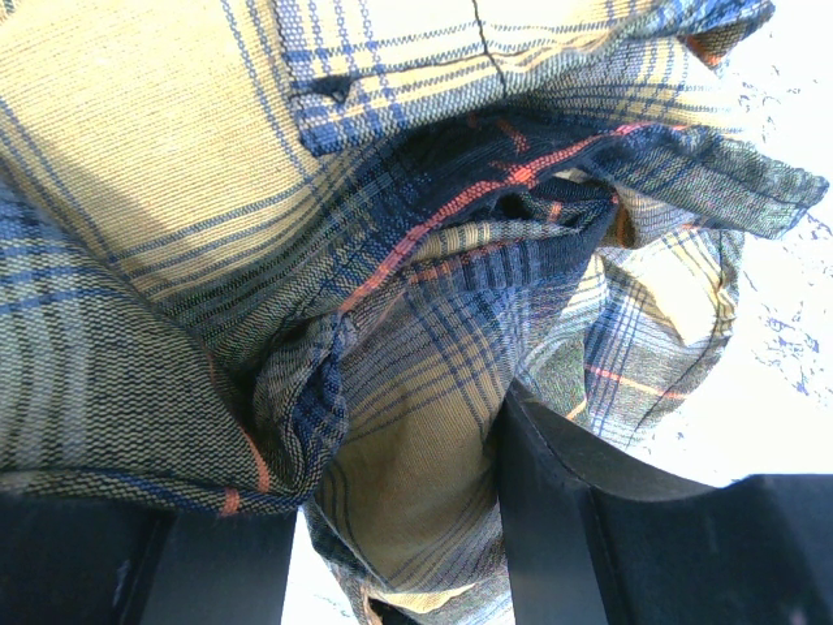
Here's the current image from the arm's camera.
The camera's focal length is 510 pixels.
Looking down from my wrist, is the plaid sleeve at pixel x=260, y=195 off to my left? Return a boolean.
True
